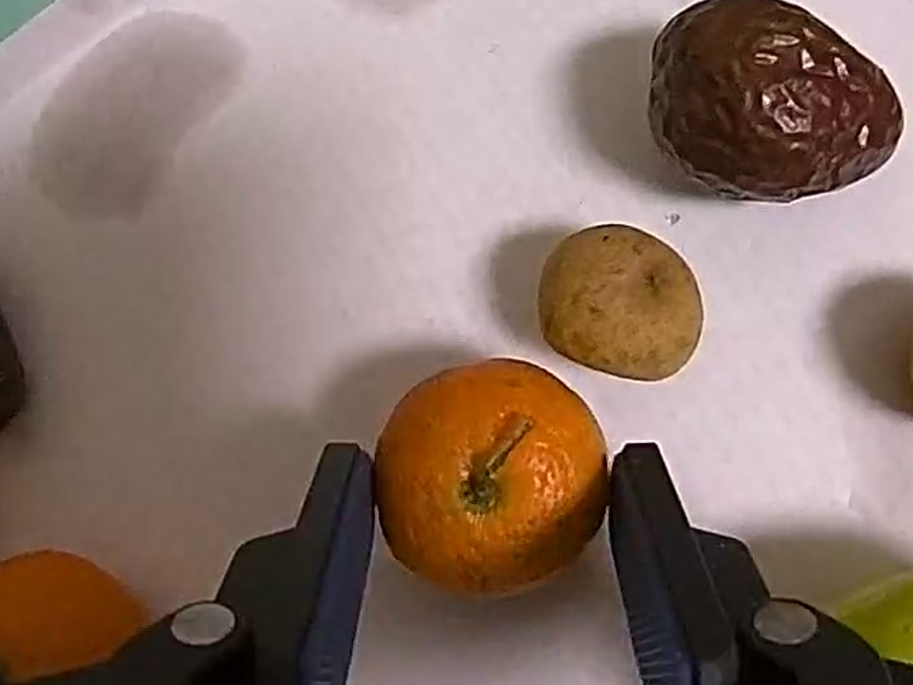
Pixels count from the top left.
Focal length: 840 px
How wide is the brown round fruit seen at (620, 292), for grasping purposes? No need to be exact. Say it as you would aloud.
twenty-six millimetres
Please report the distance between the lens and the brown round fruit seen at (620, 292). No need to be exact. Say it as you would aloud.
one hundred twenty-five millimetres
